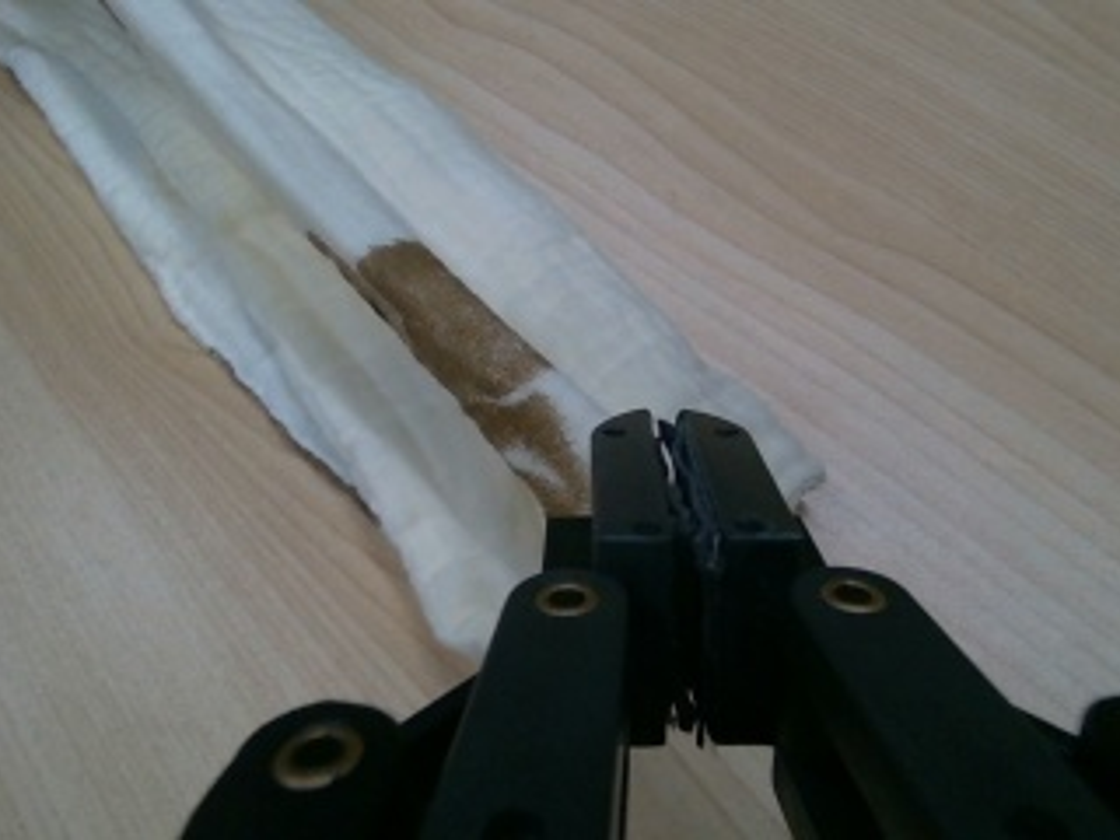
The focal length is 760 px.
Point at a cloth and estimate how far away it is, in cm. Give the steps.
Pixel: (295, 229)
Edges: (232, 363), (471, 133)
Size in pixels = sqrt((471 - 232)^2 + (363 - 133)^2) = 332 px
Actual size ≈ 8.3 cm
Depth = focal length * actual size / size in pixels = 760 * 8.3 / 332 = 19.0 cm
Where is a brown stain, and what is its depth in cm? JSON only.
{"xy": [442, 323], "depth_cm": 16.7}
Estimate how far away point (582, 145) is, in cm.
20.1
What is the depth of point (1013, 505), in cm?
15.0
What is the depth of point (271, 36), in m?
0.214
